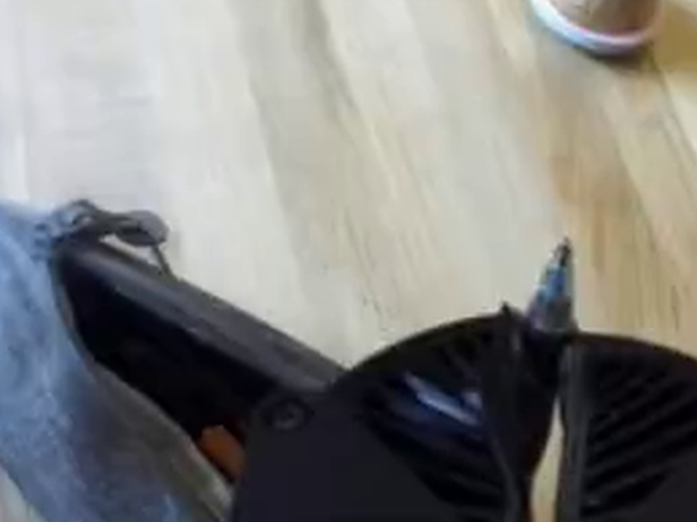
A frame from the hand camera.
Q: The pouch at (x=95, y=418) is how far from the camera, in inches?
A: 12.2 in.
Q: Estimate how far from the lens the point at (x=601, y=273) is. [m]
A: 0.475 m.
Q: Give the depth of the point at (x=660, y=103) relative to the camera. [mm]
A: 547 mm.
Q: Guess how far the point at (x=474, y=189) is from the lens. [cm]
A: 48.7 cm.
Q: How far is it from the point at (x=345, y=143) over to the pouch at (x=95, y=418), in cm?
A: 21.9 cm.
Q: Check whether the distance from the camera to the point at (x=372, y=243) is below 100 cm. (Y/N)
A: Y.
